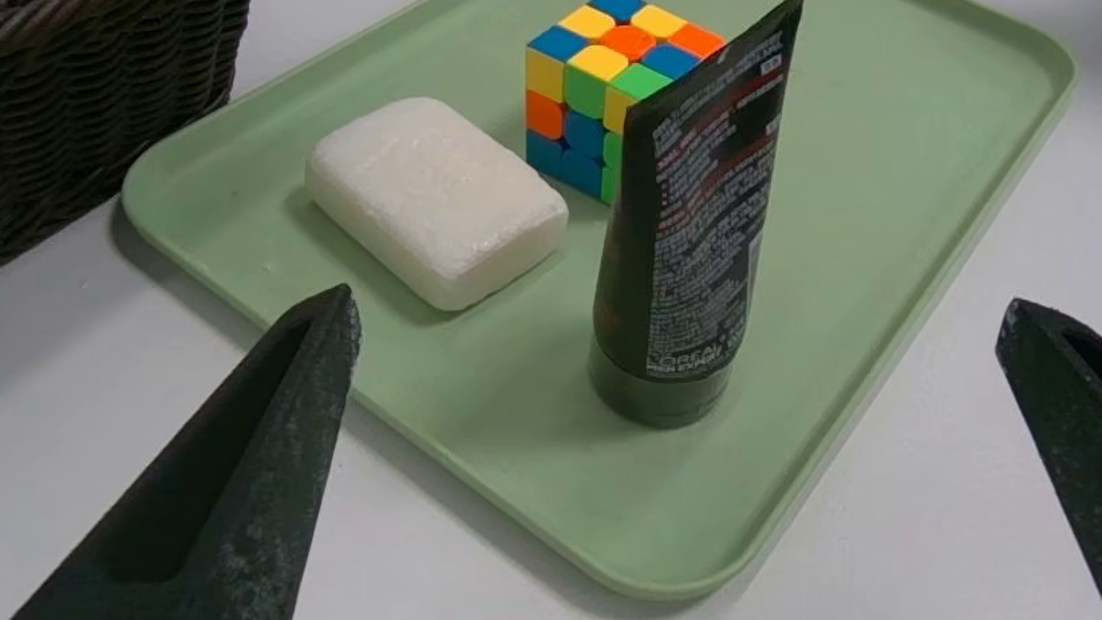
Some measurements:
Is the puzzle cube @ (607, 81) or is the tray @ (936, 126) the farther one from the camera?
The tray lies farther out.
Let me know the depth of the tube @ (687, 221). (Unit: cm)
Looks like 21.6 centimeters.
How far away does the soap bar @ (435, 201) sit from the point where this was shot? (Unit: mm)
I'd say 300 millimeters.
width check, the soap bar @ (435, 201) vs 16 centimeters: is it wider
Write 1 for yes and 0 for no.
0
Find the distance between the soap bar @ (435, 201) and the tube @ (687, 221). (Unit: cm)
Around 11.7 centimeters.
